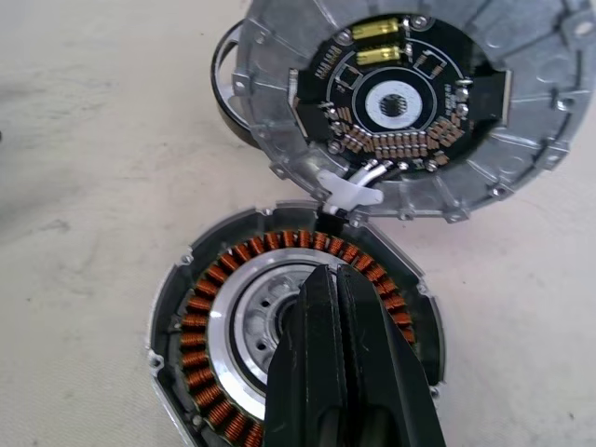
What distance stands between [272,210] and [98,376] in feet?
0.252

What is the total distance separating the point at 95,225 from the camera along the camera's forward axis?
0.150 meters

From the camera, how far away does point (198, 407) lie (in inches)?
3.77

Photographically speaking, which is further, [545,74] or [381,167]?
[381,167]

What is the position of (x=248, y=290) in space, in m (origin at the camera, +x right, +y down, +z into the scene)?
(-0.014, 0.020, 0.112)

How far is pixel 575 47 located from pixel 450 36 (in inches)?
0.91

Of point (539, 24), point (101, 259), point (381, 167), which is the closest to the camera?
point (539, 24)

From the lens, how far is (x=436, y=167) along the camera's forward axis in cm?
10.4

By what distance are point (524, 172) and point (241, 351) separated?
0.089 metres

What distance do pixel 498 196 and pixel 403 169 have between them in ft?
0.087

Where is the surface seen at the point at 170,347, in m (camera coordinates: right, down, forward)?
(-0.036, 0.036, 0.106)

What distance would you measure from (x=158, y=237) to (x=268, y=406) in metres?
0.104

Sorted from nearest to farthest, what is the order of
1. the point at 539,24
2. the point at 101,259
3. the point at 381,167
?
the point at 539,24
the point at 381,167
the point at 101,259

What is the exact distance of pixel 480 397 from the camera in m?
0.122

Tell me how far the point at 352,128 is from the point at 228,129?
4.19 inches

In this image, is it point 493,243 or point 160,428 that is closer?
point 160,428

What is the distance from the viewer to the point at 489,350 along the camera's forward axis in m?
0.132

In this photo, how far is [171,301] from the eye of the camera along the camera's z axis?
0.364ft

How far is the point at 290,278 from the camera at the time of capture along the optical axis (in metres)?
0.116

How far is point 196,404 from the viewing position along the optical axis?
9.6 centimetres

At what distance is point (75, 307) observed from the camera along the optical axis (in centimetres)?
12.8

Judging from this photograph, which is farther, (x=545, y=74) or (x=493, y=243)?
(x=493, y=243)

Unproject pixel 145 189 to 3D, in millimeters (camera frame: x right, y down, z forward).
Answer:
(-66, -15, 165)
